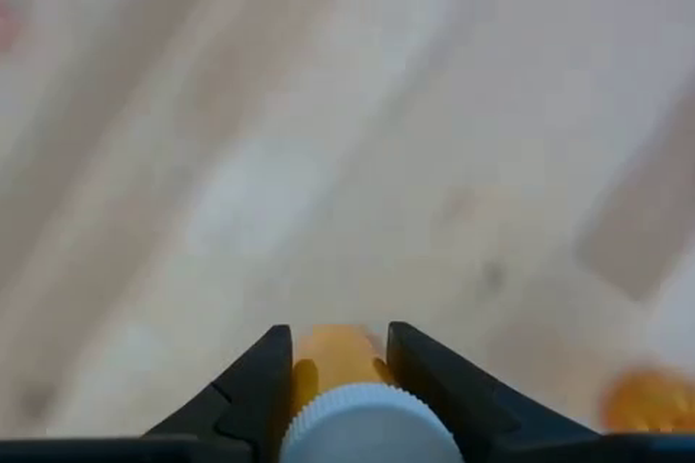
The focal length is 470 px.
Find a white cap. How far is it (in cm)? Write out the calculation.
Pixel: (375, 456)
Endpoints: (280, 452), (459, 452)
Size in pixels = 459 − 280 = 179 px
Physical size ≈ 2.5 cm
Distance = focal length × physical size ÷ size in pixels = 470 × 2.5 ÷ 179 = 6.6 cm
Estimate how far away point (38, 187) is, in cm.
20.9
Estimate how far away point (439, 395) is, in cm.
7.2
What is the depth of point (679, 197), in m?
0.184
